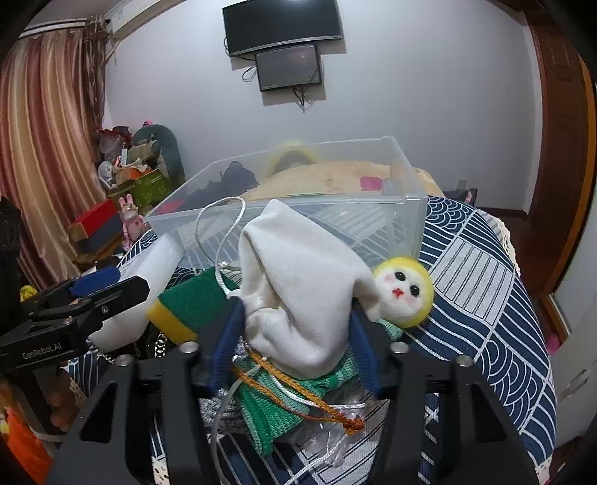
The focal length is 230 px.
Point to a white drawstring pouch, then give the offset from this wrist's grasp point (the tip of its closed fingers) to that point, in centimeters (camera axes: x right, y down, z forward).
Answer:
[302, 295], offset (0.3, -1.7, -3.1)

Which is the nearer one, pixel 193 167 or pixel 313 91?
pixel 313 91

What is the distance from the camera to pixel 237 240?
0.542 ft

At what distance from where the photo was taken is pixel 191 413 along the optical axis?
4.5cm

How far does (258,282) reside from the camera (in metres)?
0.110

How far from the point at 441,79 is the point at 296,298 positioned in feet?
4.909

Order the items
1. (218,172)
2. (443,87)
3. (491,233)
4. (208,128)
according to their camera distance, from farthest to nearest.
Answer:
1. (208,128)
2. (443,87)
3. (218,172)
4. (491,233)

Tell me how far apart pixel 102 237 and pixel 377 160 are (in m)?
1.074

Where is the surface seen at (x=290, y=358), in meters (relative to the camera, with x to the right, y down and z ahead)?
(-0.002, 0.048, 0.094)

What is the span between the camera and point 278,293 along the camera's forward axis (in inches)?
3.98

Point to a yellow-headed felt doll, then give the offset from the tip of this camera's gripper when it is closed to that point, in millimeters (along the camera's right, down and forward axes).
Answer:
[405, 297], offset (56, -12, -23)

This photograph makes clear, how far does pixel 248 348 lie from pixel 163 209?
167 millimetres

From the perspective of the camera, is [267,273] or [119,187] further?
[119,187]

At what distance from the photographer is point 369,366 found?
7.0 cm

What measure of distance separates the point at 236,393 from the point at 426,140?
4.819 feet

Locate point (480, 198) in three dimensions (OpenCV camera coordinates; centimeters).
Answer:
(131.7, -35.8, 121.1)

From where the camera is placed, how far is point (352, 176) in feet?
0.802

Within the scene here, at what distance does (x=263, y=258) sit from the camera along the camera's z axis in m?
0.105

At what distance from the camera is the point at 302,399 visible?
0.084 metres

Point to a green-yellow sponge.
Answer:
[190,306]
